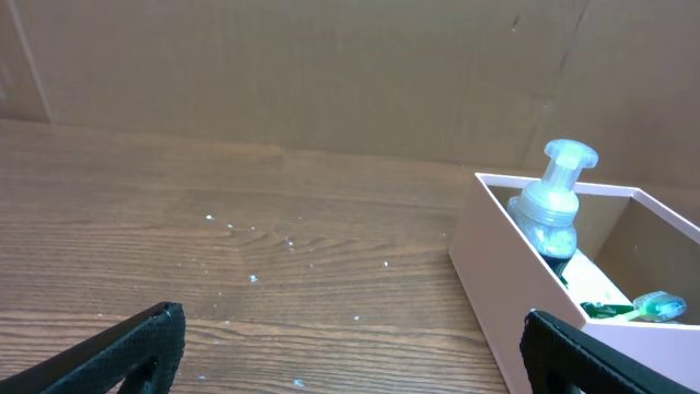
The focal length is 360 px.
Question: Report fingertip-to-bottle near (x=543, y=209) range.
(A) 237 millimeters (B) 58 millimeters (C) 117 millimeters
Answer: A

